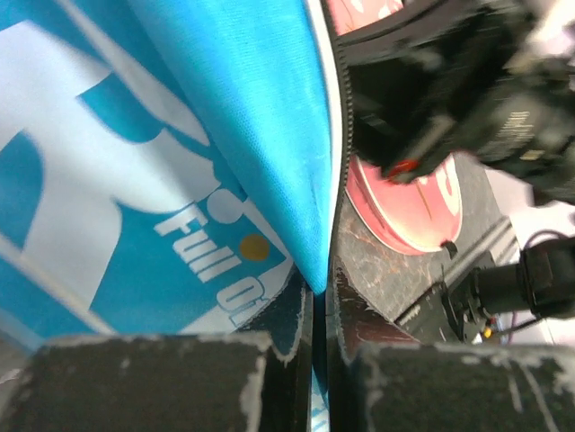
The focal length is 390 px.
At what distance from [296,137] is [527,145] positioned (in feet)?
0.451

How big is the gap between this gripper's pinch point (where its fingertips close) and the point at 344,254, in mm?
188

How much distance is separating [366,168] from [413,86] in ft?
0.568

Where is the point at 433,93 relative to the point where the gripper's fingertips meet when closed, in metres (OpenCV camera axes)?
(0.052, -0.074, 0.020)

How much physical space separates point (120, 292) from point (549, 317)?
0.454 m

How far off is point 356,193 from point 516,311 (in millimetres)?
290

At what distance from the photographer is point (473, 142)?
0.584ft

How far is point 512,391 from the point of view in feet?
0.096

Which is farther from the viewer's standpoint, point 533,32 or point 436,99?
point 436,99

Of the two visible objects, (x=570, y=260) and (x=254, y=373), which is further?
(x=570, y=260)

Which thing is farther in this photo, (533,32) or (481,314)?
(481,314)

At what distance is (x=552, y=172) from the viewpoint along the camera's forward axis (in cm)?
18.9

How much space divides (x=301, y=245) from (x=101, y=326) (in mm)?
99

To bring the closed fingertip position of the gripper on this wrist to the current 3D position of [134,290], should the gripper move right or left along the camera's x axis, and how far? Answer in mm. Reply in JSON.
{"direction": "left", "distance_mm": 72}

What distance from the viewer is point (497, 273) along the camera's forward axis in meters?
0.469

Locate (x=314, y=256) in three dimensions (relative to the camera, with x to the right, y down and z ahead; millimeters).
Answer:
(8, 11, 107)

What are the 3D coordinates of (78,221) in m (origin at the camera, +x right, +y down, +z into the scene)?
(-0.076, 0.002, 0.151)

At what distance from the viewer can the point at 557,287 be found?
398 millimetres

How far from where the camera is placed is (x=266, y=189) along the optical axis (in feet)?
0.346

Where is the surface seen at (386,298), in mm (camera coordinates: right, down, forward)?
(94, 78, 359)

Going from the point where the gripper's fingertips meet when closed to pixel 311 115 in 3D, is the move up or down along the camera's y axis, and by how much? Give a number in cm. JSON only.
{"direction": "up", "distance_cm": 4.6}

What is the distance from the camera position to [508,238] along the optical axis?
67.7cm

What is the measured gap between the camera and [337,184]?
0.351 ft

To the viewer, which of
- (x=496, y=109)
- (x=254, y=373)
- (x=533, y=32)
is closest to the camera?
(x=254, y=373)

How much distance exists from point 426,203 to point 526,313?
0.772 ft

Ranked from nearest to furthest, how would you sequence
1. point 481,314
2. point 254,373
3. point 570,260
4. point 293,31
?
1. point 254,373
2. point 293,31
3. point 570,260
4. point 481,314

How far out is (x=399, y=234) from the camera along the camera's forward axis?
0.359m
